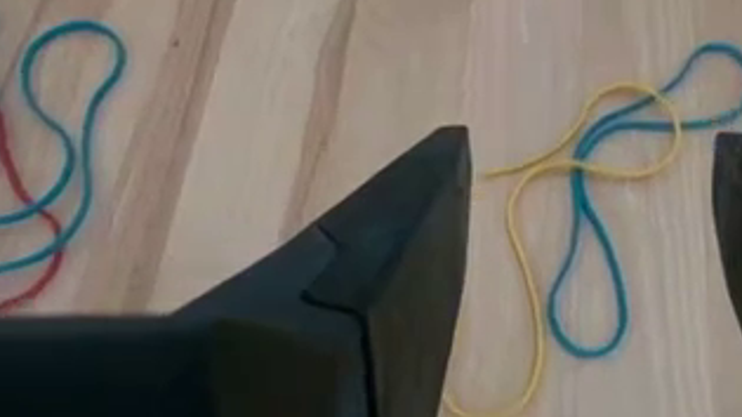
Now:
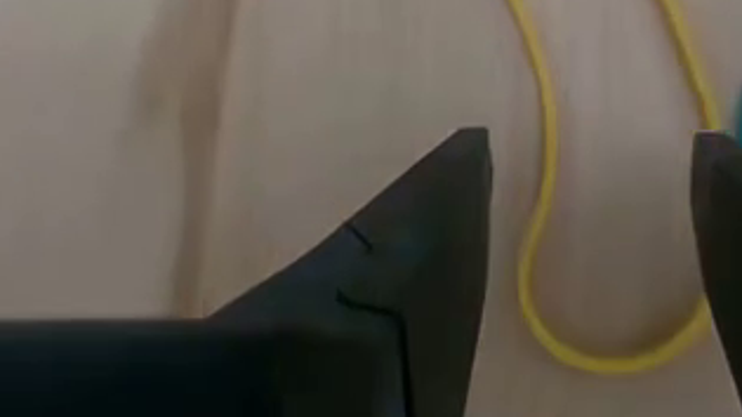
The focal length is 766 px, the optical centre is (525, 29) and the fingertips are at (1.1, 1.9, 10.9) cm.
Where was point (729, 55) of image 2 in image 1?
[544, 270]
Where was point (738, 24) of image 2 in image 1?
[550, 254]
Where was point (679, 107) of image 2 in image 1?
[520, 294]
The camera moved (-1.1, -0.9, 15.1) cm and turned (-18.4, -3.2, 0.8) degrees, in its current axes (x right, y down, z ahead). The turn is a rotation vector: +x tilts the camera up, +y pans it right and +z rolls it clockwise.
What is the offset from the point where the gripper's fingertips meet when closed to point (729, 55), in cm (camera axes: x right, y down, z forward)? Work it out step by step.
Same point in image 1: (544, 270)
Lens distortion: small
Without the rotation = (544, 270) rotated by (18.4, 3.2, -0.8) degrees = (587, 16)
Shift in x = 587 - 729 = -142 px
Pixels from centre = 587 - 525 = 62 px
Depth = (focal length * move right - pixels from centre * move ahead) / shift = (766 * (-1.1) - 62 * 15.1) / (-142) = (-842.6 - 936.2) / (-142) = -1778.8 / (-142) = 12.5 cm
Right of the camera = (x - centre x) * depth / focal length = (729 - 525) * 12.5 / 766 = 3.3 cm
Down from the camera = (y - centre y) * depth / focal length = (55 - 29) * 12.5 / 766 = 0.4 cm
Offset = (right, down, depth) - fingertips = (3.3, 0.4, 12.5) - (1.1, 1.9, 10.9) = (2.2, -1.5, 1.6) cm
Between the fingers? no
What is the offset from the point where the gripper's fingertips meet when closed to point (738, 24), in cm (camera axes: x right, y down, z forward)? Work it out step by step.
Same point in image 1: (550, 254)
Lens distortion: small
Without the rotation = (550, 254) rotated by (18.4, 3.2, -0.8) degrees = (593, 1)
Shift in x = 593 - 738 = -145 px
Pixels from centre = 593 - 525 = 68 px
Depth = (focal length * move right - pixels from centre * move ahead) / shift = (766 * (-1.1) - 68 * 15.1) / (-145) = (-842.6 - 1026.8) / (-145) = -1869.4 / (-145) = 12.9 cm
Right of the camera = (x - centre x) * depth / focal length = (738 - 525) * 12.9 / 766 = 3.6 cm
Down from the camera = (y - centre y) * depth / focal length = (24 - 29) * 12.9 / 766 = -0.1 cm
Offset = (right, down, depth) - fingertips = (3.6, -0.1, 12.9) - (1.1, 1.9, 10.9) = (2.5, -2.0, 2.0) cm
Between the fingers? no
